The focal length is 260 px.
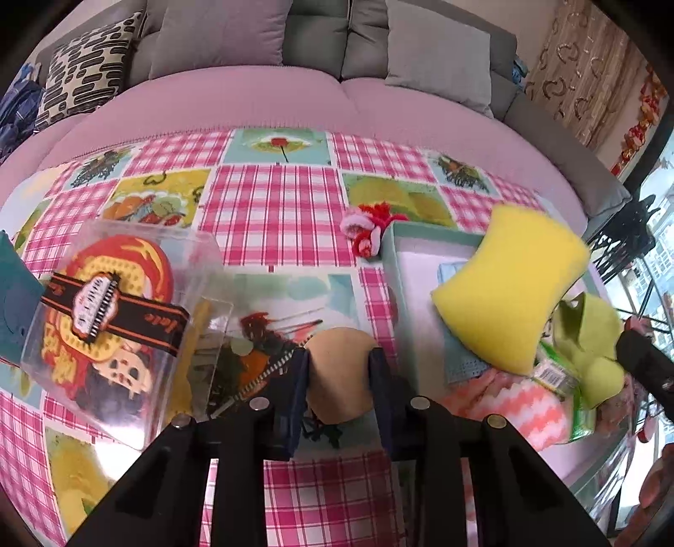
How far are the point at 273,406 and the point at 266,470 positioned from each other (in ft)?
0.22

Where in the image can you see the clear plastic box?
(114, 320)

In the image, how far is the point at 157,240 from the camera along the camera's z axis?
98mm

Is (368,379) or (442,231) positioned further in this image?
(442,231)

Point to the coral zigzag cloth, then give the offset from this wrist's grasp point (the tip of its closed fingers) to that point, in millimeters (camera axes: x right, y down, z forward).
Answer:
[517,399], offset (95, 22, -30)

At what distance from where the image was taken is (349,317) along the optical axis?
0.544ft

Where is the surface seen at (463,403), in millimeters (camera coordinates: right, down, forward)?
(73, 65, 125)

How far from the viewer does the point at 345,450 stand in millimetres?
122

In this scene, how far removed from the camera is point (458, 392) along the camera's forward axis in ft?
0.44

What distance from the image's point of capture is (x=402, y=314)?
14.2cm

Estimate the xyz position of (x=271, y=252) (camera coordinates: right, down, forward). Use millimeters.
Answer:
(-46, -27, 180)

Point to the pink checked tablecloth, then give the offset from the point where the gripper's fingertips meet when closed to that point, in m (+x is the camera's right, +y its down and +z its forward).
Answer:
(273,211), offset (-0.051, -0.099, 0.070)

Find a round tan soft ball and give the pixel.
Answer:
(339, 374)

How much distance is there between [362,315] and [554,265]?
127mm

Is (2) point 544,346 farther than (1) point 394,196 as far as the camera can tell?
No

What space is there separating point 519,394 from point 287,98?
0.53 metres

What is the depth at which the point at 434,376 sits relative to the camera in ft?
0.48

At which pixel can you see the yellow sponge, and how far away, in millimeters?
(512, 286), 120 millimeters

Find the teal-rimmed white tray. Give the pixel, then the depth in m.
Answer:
(390, 269), 0.167 m

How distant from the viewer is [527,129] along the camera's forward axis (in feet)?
2.19

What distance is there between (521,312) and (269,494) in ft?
0.55

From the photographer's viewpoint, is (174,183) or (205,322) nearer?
(205,322)

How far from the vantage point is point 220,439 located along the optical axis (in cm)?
6.4
